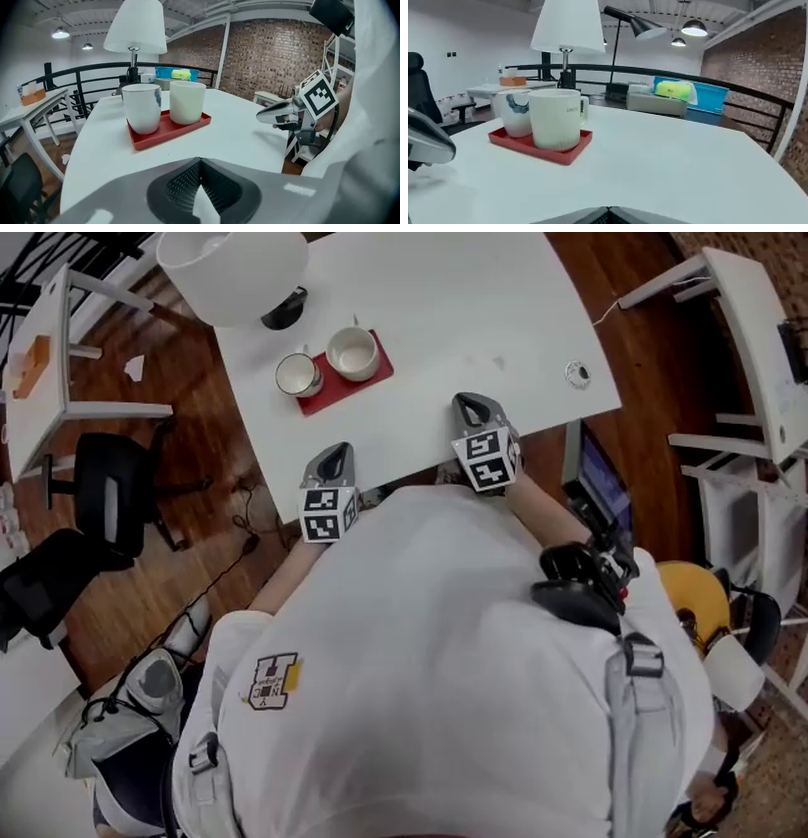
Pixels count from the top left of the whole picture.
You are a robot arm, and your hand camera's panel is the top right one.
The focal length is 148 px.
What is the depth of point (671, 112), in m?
0.57
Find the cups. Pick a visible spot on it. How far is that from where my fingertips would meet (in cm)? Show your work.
Where the fingertips would meet: at (599, 203), depth ≈ 10.7 cm
Cups: at (557, 119), depth ≈ 22.0 cm
Ahead = object depth − fingertip depth = 22.0 − 10.7 = 11.3 cm
Right of the fingertips ≈ -7.3 cm
Down from the fingertips ≈ -7.5 cm
Distance = √(ahead² + right² + down²) = √(11.3² + (-7.3)² + (-7.5)²) = 15.4 cm
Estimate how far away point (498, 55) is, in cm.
309.5
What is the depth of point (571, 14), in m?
0.29
